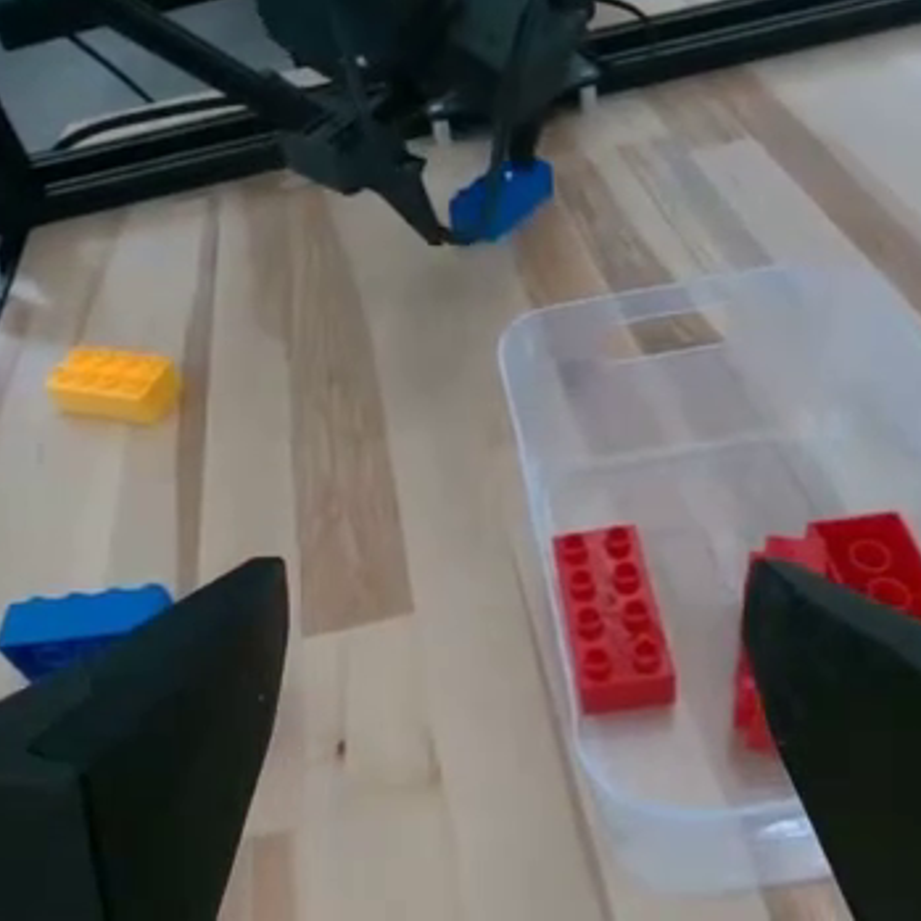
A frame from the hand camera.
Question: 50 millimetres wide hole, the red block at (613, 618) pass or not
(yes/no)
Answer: Yes.

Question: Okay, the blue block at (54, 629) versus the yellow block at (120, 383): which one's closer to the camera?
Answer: The blue block.

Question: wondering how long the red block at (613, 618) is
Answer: ~64 millimetres.

